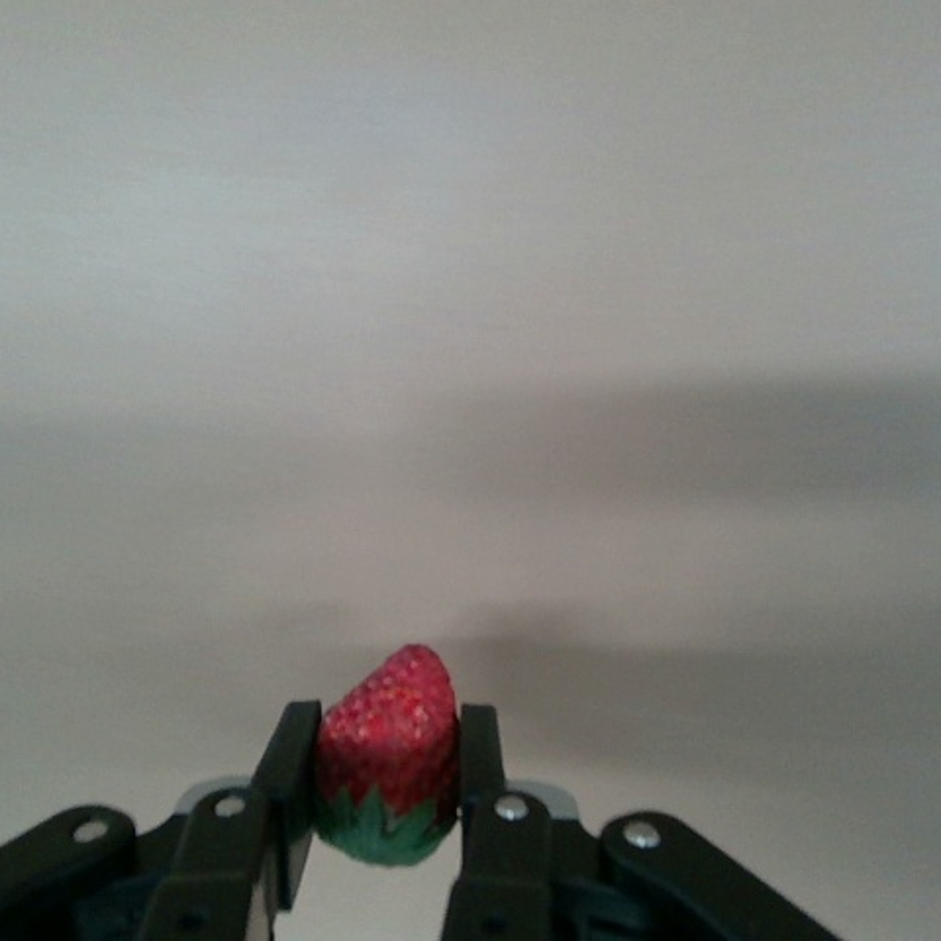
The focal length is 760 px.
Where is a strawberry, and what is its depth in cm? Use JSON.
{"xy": [385, 759], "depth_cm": 13.2}
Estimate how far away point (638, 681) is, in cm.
20.4
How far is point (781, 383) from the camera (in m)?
0.18
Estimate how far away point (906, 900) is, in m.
0.21
